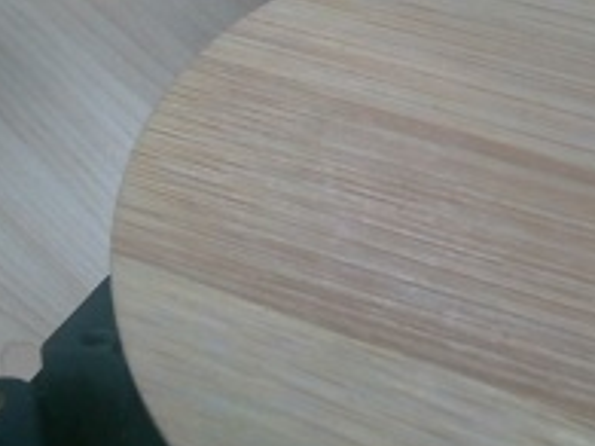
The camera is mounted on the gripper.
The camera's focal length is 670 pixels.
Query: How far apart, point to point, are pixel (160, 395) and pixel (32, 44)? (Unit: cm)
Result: 30.6cm
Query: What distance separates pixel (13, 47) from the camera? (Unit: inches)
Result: 13.0in
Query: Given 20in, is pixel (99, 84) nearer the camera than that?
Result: Yes
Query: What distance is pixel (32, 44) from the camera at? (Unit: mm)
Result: 331mm
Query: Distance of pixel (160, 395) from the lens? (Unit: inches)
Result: 2.5in
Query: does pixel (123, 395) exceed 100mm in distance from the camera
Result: No
